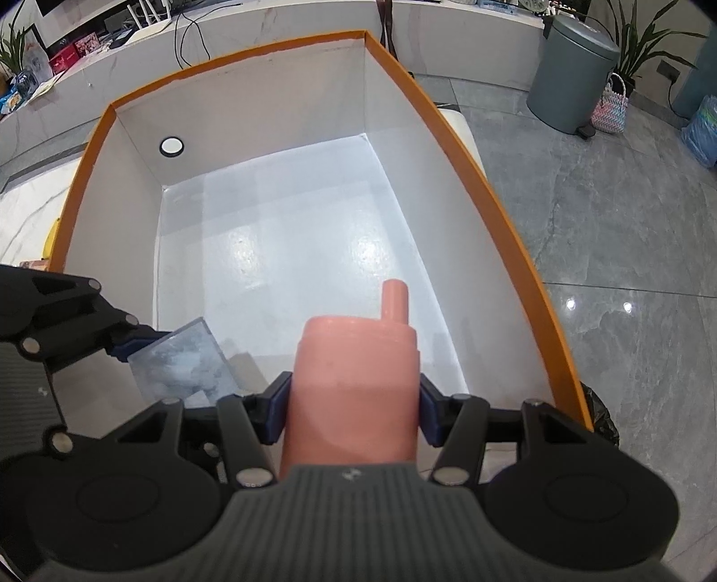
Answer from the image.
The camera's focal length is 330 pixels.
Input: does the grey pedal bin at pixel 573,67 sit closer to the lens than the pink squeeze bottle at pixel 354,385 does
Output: nope
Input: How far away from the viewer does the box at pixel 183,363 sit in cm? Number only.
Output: 13.8
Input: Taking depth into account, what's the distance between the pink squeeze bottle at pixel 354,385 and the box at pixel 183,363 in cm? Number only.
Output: 8.3
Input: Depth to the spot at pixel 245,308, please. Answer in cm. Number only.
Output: 23.1
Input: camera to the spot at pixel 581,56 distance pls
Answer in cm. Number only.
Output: 62.4
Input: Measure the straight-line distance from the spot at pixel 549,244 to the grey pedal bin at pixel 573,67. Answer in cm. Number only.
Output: 62.1
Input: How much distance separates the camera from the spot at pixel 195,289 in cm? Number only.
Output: 23.8
